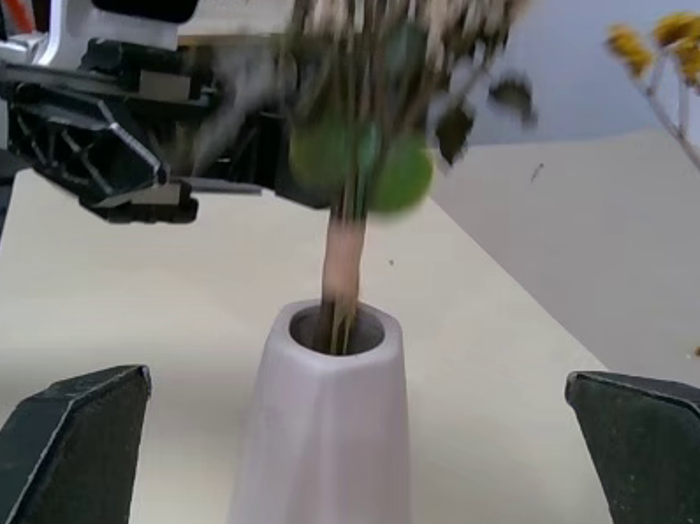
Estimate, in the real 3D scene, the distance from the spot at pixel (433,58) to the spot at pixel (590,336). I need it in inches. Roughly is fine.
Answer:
15
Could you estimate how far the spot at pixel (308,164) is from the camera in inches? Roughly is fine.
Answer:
7
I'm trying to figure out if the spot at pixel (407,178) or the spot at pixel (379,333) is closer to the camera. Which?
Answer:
spot at pixel (407,178)
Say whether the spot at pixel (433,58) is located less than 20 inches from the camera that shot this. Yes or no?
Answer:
Yes.
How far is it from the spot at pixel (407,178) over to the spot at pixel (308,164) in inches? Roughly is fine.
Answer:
1
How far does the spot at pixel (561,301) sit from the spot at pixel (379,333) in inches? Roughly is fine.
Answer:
14
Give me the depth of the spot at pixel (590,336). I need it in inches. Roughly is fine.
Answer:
20
